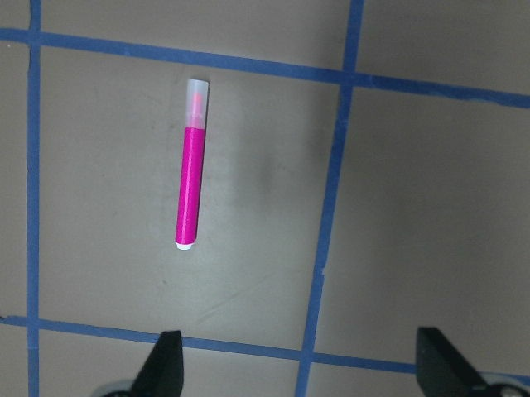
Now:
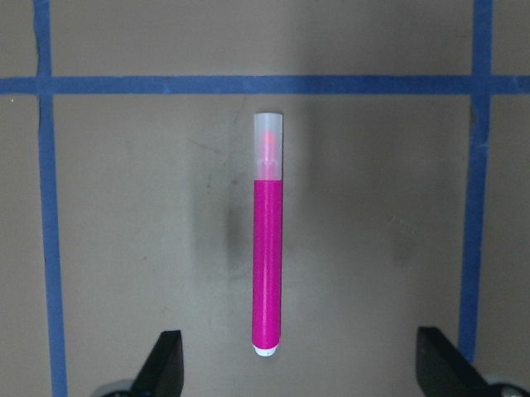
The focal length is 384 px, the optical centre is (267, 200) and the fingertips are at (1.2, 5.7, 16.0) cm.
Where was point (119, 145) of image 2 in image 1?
[89, 91]
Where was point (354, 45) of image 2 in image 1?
[264, 38]
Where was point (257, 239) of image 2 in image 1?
[184, 168]
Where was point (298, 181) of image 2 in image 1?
[217, 131]
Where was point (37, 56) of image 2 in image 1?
[30, 14]
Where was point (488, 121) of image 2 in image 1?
[349, 105]
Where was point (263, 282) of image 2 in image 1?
[185, 196]
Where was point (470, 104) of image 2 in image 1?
[339, 91]
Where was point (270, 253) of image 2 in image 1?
[192, 178]
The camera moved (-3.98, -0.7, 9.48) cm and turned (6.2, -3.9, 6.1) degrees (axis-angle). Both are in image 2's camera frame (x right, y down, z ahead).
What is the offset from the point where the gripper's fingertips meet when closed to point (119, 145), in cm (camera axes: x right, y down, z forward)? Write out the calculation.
Same point in image 1: (89, 91)
Lens distortion: small
Corrected for the turn = (89, 91) rotated by (-6.2, 3.9, -6.1) degrees = (115, 154)
Shift in y = 154 − 145 = 9 px, too small to triangulate
Estimated depth ≈ 21.8 cm
Right of the camera = (x − centre x) × depth ÷ focal length = (119 − 267) × 21.8 ÷ 384 = -8.4 cm
Down from the camera = (y − centre y) × depth ÷ focal length = (145 − 200) × 21.8 ÷ 384 = -3.1 cm
Offset = (right, down, depth) − fingertips = (-8.4, -3.1, 21.8) − (1.2, 5.7, 16.0) = (-9.6, -8.8, 5.8) cm
If I closed now, would that point be between the fingertips? no
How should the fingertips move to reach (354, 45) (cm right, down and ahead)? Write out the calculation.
Same point in image 1: (264, 38)
Lens distortion: small
Corrected for the turn = (264, 38) rotated by (-6.2, 3.9, -6.1) degrees = (275, 85)
Shift in x = 275 − 354 = -79 px
Pixels from centre = 275 − 267 = 8 px
Depth = (focal length × move right − pixels from centre × move ahead) ÷ shift = (384 × (-3.98) − 8 × 9.48) ÷ (-79) = (-1528.32 − 75.84) ÷ (-79) = -1604.16 ÷ (-79) = 20.3 cm
Right of the camera = (x − centre x) × depth ÷ focal length = (354 − 267) × 20.3 ÷ 384 = 4.6 cm
Down from the camera = (y − centre y) × depth ÷ focal length = (45 − 200) × 20.3 ÷ 384 = -8.2 cm
Offset = (right, down, depth) − fingertips = (4.6, -8.2, 20.3) − (1.2, 5.7, 16.0) = (3.4, -13.9, 4.3) cm
If I closed now, would that point be between the fingertips? no
